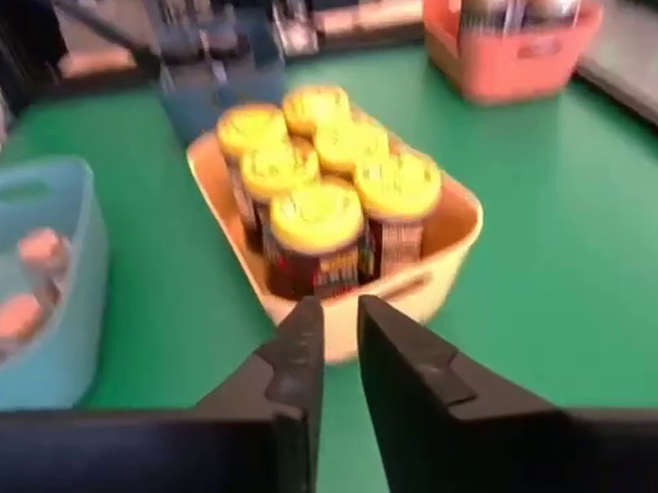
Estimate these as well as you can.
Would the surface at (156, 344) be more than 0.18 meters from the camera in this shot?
yes

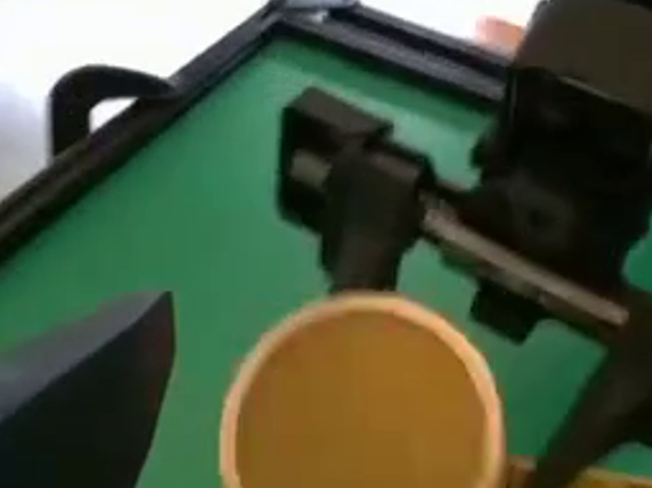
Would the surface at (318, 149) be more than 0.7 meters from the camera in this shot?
no

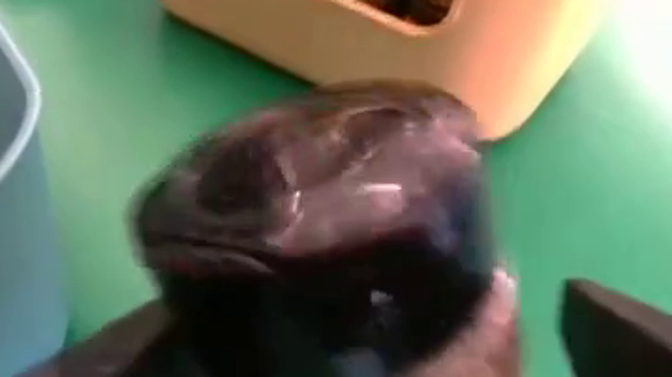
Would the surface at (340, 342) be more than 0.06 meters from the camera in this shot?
yes

